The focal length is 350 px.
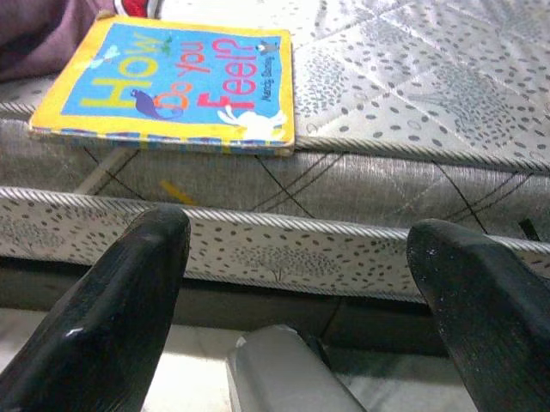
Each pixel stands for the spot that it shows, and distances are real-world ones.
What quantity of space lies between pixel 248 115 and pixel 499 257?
0.724ft

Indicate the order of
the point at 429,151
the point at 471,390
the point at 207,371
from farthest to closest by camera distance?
the point at 207,371 > the point at 429,151 > the point at 471,390

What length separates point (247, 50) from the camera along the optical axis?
32.1 centimetres

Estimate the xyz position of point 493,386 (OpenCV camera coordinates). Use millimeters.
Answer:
(40, 34, 64)

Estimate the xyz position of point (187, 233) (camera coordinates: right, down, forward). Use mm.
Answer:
(-25, 8, 97)

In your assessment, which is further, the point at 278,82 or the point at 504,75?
the point at 504,75

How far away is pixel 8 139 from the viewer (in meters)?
0.276

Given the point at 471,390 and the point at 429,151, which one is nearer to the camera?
the point at 471,390

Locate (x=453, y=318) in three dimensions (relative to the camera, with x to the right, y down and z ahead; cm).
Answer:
(3.9, 2.5, 7.7)

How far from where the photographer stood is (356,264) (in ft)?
1.111

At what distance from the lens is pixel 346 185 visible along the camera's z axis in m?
0.269

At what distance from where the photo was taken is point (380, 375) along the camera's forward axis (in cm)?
53.6

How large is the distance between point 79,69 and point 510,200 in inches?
14.09

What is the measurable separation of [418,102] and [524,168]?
9.7cm

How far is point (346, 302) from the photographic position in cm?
41.4

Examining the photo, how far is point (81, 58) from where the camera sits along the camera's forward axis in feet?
0.954

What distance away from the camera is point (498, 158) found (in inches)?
10.33

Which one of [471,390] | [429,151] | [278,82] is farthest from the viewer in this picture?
[278,82]

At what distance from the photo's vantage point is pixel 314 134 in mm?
272

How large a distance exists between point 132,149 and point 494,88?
320 millimetres

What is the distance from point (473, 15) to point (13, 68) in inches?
18.90

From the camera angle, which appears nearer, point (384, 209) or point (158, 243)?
point (158, 243)

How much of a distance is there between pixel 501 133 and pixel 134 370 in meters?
0.314
